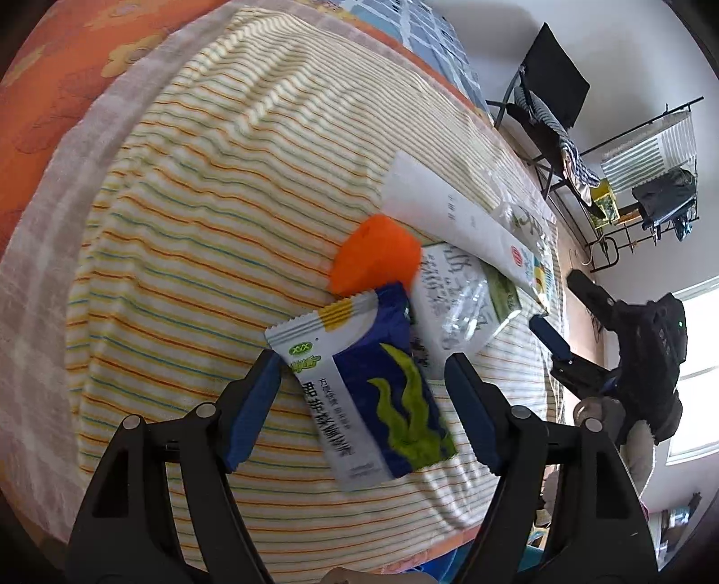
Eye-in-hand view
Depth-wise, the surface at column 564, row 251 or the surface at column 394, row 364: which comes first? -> It looks like the surface at column 394, row 364 is nearer.
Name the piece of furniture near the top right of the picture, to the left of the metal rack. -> A black folding chair
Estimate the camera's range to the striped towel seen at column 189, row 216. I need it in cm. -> 10.9 centimetres, roughly.
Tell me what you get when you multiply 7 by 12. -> Multiplying 7 by 12 gives 84.
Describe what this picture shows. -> A gripper reaches toward a blue and white snack packet lying with other packages and an orange object on a striped cloth, while another gripper, a chair and a rack are visible on the right.
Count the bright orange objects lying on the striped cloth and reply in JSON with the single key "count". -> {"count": 1}
